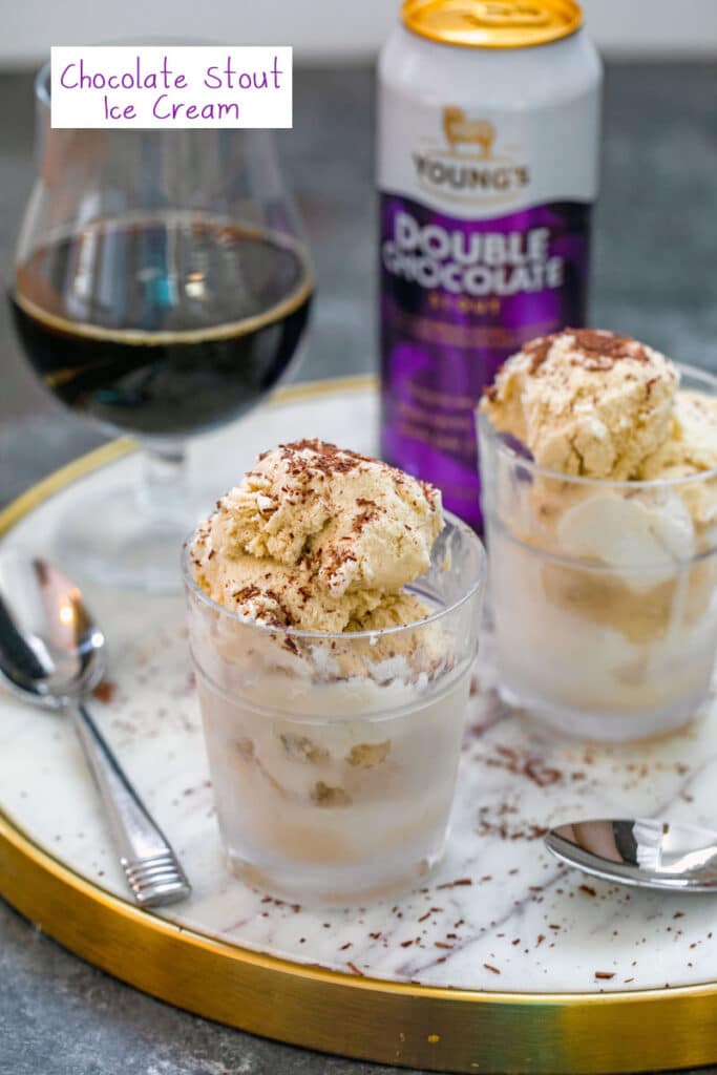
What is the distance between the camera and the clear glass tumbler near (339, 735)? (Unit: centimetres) around 59.2 cm
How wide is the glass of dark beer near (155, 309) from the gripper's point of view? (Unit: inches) around 3.7 in
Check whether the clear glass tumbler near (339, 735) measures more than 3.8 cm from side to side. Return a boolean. true
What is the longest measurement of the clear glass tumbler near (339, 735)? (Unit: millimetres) around 104 mm
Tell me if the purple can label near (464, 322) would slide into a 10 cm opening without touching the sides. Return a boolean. true
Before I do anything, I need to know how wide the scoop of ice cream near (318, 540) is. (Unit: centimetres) around 6.2 cm
